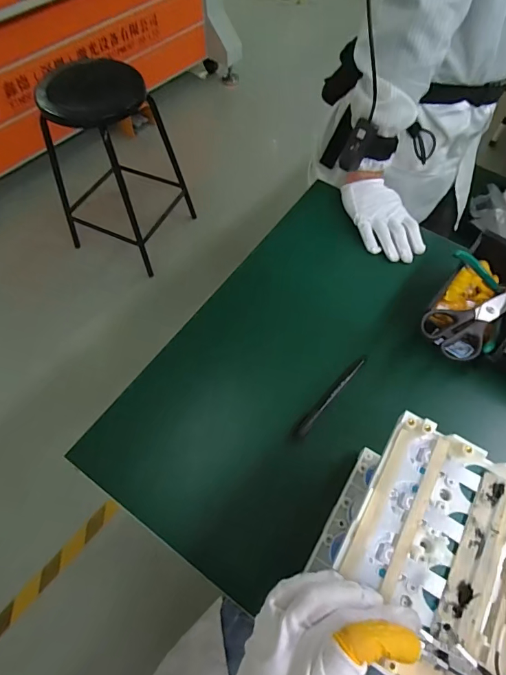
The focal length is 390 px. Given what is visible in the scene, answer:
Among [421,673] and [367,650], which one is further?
[421,673]

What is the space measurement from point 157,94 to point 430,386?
87.15 inches

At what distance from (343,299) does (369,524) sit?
35.7 centimetres

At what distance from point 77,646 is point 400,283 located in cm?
121.9

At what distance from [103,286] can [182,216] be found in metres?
0.46

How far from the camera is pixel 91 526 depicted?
1150 mm

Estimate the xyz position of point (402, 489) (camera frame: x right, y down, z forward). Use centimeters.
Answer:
(12.0, 12.2, 31.3)

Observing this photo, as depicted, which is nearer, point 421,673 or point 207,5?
point 421,673

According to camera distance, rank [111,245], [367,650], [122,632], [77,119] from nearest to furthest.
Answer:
[367,650] → [122,632] → [77,119] → [111,245]

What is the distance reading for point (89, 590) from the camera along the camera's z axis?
3.554 feet

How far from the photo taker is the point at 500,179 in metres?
1.50

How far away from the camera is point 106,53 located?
5.664 ft

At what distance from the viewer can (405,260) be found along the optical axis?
619 mm

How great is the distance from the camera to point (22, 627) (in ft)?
3.45

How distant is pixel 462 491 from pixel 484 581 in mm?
61

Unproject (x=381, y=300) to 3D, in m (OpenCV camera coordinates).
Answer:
(0.195, -0.057, 0.588)

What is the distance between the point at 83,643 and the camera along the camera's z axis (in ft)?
3.39

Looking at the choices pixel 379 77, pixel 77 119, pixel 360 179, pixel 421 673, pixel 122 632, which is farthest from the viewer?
pixel 77 119

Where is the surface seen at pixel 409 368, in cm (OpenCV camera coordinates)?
(21.6, 4.2, 53.7)

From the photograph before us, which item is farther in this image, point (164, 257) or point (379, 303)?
point (164, 257)

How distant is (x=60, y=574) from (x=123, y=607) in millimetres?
206

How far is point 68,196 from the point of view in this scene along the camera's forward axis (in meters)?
1.43

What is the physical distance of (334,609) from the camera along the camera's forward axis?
0.821 feet
